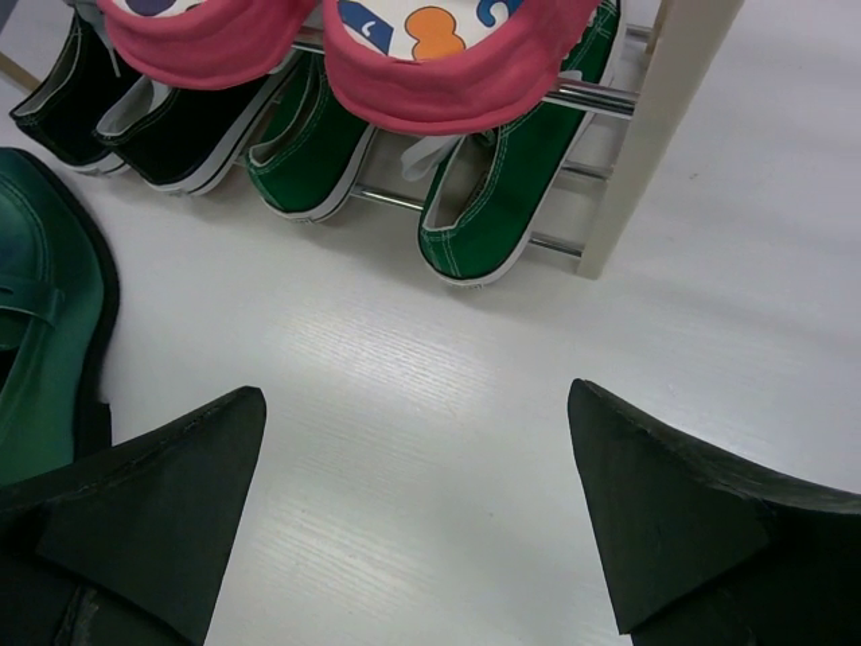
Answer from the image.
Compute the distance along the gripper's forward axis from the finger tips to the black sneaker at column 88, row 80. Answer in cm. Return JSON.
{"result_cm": 29.2}
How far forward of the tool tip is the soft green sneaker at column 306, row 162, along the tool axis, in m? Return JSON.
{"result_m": 0.211}
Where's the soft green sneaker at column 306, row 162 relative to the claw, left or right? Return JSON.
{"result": "left"}
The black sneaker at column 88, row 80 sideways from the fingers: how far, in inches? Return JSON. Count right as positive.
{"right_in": -9.3}
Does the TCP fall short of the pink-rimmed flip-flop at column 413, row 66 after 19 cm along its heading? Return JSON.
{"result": false}
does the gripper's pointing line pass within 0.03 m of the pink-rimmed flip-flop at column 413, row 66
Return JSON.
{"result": false}
